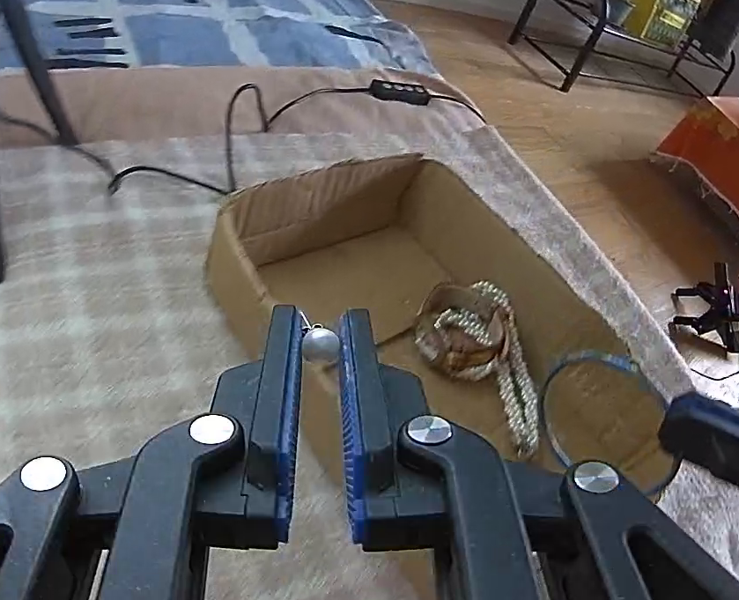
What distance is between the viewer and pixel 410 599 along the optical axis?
234 millimetres

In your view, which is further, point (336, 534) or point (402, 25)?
point (402, 25)

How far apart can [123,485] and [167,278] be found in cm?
24.1

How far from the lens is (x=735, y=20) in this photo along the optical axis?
1.748 meters

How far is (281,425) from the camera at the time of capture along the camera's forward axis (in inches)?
3.41

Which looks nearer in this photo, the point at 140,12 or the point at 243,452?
the point at 243,452

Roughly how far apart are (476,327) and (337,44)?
42.1 cm

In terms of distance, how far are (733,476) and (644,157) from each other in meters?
1.688

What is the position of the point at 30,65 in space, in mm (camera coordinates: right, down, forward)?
(-201, -131, 253)

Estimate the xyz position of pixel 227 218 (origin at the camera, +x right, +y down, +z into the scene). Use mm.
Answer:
(-69, -39, 257)

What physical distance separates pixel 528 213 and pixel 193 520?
44.3 cm

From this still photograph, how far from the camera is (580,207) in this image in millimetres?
1189

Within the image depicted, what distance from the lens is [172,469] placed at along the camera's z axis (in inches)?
2.88

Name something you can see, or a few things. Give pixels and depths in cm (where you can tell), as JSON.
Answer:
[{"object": "cardboard box", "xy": [245, 239]}, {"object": "silver bead", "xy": [320, 346], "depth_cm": 13.2}]

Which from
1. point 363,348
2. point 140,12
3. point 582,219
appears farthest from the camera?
point 582,219

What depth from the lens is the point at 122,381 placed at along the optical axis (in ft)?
0.819

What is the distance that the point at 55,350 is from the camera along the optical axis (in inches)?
9.58

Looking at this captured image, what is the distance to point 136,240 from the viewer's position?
305mm
